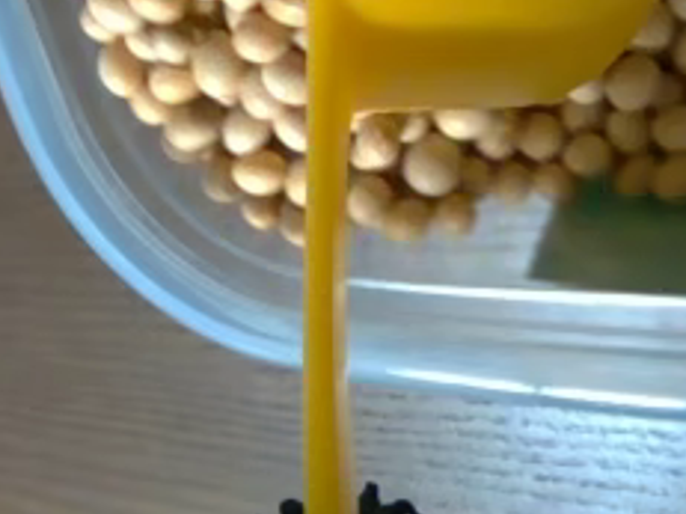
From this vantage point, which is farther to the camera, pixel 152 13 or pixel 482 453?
pixel 482 453

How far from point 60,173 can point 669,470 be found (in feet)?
0.46

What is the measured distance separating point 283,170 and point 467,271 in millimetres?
28

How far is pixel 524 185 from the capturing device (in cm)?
12.6

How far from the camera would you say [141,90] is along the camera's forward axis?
12.7 centimetres

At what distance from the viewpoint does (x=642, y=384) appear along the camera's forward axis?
4.32 inches

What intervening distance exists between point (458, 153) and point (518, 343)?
0.087ft

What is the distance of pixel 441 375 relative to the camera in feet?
0.39

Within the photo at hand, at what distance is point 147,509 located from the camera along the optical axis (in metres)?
0.28

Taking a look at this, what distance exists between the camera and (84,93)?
125 millimetres

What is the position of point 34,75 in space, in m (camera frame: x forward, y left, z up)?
(0.122, 0.040, 0.023)

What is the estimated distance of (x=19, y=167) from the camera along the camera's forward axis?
237 mm

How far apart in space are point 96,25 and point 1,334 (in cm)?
17.2

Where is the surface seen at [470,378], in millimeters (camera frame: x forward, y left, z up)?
(118, -15, -15)

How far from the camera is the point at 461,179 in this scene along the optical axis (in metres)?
0.13

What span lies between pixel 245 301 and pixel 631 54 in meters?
0.06

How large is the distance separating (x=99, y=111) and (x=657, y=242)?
7.3 cm

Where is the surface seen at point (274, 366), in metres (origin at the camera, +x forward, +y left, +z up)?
(0.234, 0.017, -0.027)

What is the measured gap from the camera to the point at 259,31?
119 millimetres
